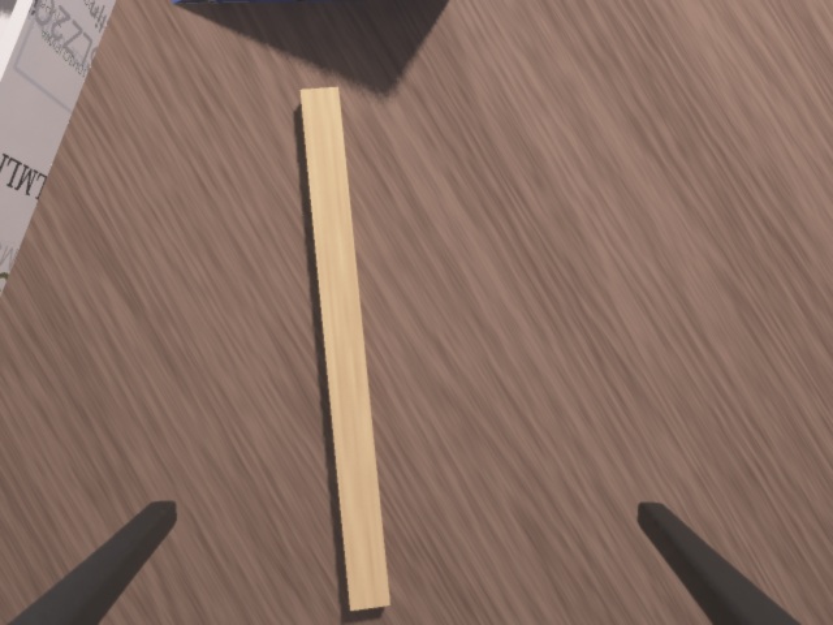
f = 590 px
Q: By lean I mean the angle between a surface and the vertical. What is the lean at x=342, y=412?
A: 90 deg.
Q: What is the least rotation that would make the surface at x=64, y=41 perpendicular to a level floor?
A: 0 deg.
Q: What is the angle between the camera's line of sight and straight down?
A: 5 deg.
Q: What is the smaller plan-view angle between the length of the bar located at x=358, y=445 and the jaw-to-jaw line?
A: 84 deg.
